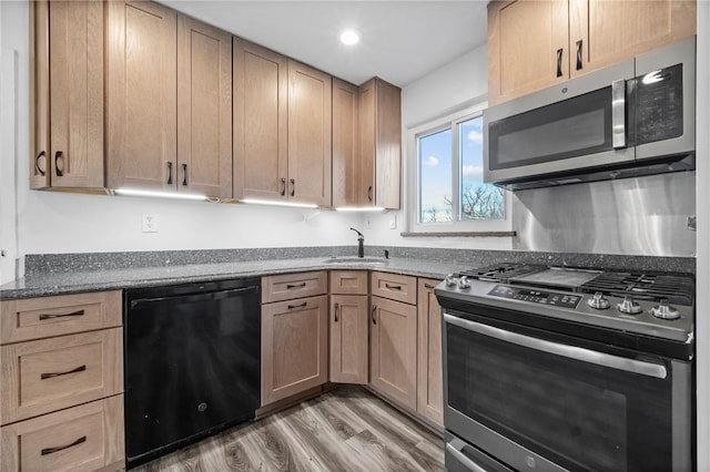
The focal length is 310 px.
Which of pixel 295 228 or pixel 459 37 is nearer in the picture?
pixel 459 37

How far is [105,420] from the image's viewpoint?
4.77ft

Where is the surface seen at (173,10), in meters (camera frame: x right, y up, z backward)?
(-1.09, 1.35, -1.88)

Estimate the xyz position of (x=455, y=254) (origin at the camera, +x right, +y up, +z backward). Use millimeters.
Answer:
(744, -136, -2324)

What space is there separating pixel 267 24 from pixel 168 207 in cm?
137

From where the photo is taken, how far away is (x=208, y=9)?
1867 mm

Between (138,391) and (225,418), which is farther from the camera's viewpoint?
(225,418)

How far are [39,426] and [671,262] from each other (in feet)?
9.31

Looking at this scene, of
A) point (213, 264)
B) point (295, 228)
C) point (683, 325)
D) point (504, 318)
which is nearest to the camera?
point (683, 325)

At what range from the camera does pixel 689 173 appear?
1367mm

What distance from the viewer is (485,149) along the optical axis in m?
1.70

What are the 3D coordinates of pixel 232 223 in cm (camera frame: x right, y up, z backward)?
(-94, 10, -242)

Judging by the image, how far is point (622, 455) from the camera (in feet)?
3.13

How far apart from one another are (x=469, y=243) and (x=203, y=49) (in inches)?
86.6

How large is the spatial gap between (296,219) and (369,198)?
26.4 inches

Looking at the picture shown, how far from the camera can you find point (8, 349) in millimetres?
1239

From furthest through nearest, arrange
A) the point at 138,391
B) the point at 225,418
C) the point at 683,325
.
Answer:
1. the point at 225,418
2. the point at 138,391
3. the point at 683,325

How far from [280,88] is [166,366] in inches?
77.2

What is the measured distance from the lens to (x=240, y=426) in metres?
1.91

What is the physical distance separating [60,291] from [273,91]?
175 centimetres

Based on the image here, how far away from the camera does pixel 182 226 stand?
7.18 feet

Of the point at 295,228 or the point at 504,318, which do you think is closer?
the point at 504,318

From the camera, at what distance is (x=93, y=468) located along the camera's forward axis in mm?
1414
